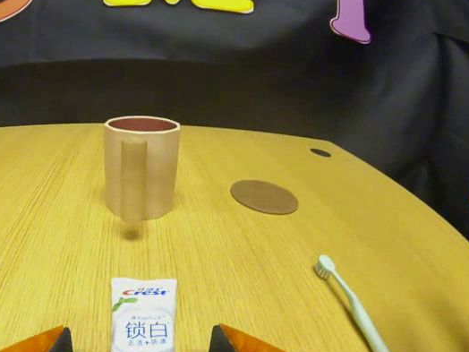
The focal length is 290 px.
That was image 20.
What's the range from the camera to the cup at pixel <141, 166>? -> 21.5 centimeters or so.
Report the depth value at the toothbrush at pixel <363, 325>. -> Around 17.3 centimeters.
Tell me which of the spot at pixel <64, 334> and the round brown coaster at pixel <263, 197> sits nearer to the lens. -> The spot at pixel <64, 334> sits closer.
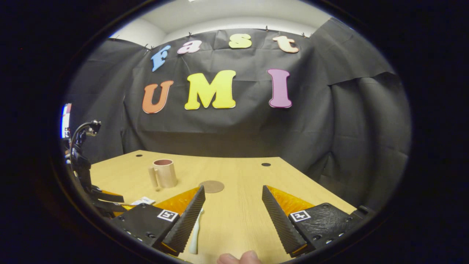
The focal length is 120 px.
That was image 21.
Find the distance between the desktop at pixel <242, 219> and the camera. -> Depth: 21.0 centimeters.
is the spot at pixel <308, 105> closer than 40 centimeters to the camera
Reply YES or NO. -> NO
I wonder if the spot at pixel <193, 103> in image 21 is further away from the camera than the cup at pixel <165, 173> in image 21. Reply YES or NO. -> YES
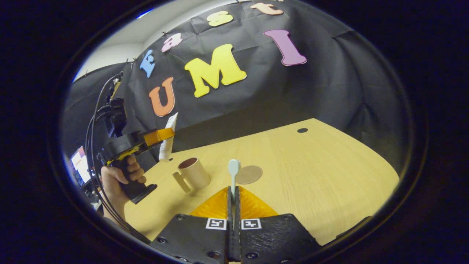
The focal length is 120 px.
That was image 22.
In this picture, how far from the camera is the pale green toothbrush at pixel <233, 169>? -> The camera is 13.4 centimeters from the pale green toothbrush at pixel <233, 169>.
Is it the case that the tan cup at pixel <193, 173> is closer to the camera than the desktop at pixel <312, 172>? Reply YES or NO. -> NO
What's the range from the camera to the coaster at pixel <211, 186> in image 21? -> 38.0 centimeters or so.
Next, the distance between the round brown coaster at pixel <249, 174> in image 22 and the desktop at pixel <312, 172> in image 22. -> My estimate is 18.2 centimeters.
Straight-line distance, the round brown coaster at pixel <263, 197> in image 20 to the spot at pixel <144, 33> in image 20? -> Roughly 47.2 centimeters in a straight line.
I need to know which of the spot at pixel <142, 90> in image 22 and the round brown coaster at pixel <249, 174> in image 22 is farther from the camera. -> The spot at pixel <142, 90> in image 22.
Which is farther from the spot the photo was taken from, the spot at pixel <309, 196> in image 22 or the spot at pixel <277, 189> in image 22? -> The spot at pixel <277, 189> in image 22 lies farther out.
